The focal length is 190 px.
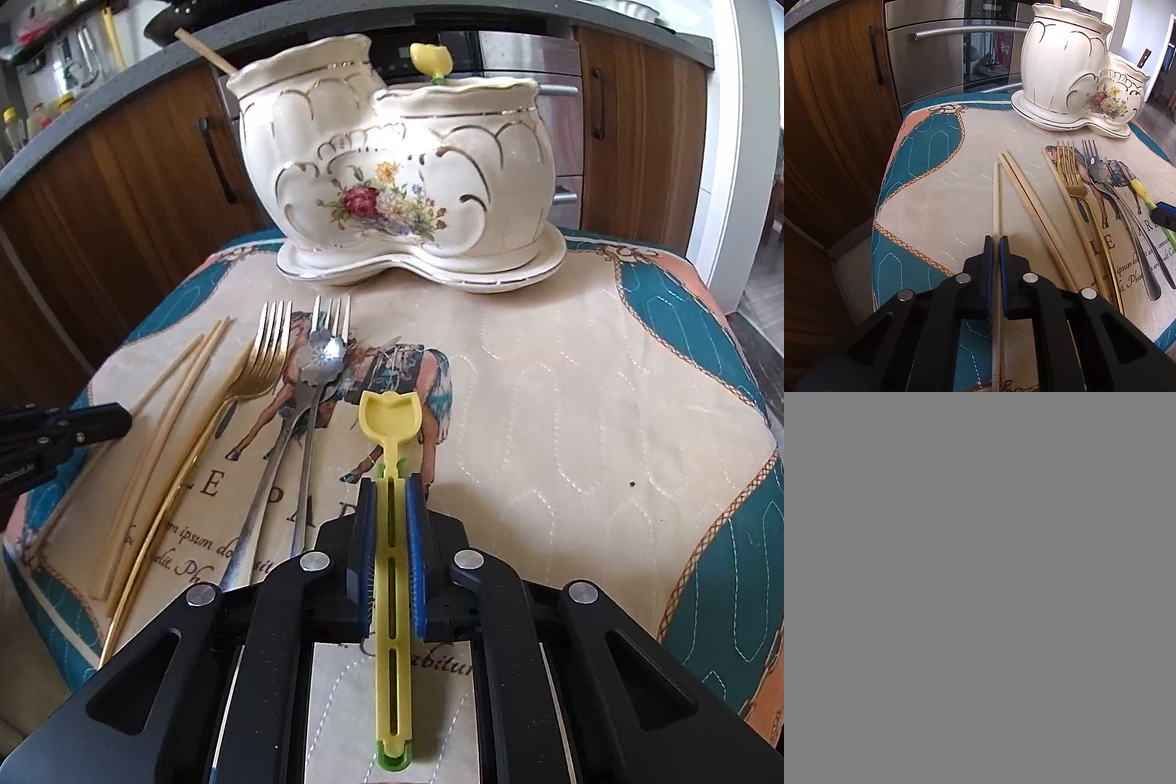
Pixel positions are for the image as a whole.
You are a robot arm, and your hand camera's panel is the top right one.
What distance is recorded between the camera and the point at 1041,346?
4.3 centimetres

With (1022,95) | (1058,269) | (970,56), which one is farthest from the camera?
(970,56)

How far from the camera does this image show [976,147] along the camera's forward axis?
18.6cm

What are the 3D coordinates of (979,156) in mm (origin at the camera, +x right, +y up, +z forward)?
(0, 39, 179)

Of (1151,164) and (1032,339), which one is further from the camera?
(1151,164)

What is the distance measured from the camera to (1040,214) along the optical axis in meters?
0.14

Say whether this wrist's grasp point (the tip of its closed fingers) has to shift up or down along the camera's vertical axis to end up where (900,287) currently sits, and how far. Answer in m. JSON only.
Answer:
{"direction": "down", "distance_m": 0.025}

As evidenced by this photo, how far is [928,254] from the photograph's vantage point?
12.3cm

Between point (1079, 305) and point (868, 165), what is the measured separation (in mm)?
557

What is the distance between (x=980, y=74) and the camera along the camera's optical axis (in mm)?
496

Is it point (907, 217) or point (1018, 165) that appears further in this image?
point (1018, 165)

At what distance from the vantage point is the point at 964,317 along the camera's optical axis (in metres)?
0.07

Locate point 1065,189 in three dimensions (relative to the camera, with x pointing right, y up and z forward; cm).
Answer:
(7.7, 0.6, 15.5)

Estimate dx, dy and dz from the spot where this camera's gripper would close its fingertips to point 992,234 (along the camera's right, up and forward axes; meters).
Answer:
(-0.001, 0.008, 0.004)

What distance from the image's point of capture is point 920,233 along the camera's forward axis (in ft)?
0.43

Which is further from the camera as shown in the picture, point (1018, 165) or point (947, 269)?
point (1018, 165)

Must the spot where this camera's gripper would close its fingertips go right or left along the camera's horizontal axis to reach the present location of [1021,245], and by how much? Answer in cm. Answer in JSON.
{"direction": "right", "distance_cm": 2.0}

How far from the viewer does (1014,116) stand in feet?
0.73

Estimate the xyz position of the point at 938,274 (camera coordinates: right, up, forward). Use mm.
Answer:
(-28, -52, 115)

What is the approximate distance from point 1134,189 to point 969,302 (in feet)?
0.69

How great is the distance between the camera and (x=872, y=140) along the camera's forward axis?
0.42 m

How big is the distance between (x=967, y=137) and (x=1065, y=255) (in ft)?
0.49

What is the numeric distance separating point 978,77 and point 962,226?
535mm

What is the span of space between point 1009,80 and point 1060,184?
58.8cm

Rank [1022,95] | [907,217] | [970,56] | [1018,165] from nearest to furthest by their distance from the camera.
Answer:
[907,217] < [1018,165] < [1022,95] < [970,56]

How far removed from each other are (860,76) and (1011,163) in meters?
0.39

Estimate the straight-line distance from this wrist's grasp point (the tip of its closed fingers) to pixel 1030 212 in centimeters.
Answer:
4.1
